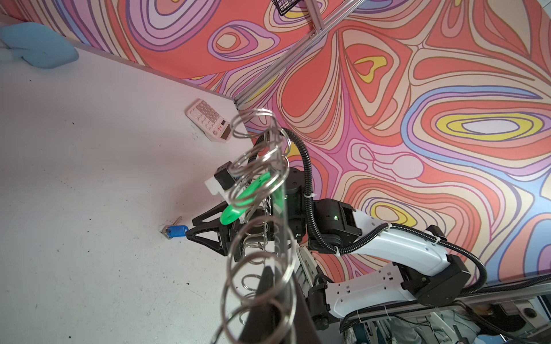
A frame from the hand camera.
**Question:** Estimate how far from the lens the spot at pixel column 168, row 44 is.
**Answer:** 534 mm

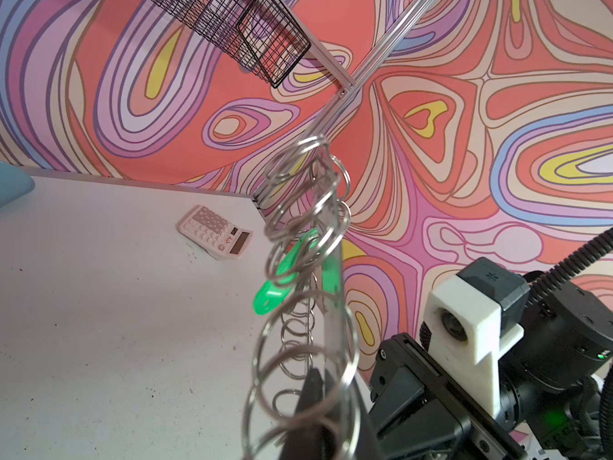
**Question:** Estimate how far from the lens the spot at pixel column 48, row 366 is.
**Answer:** 394 mm

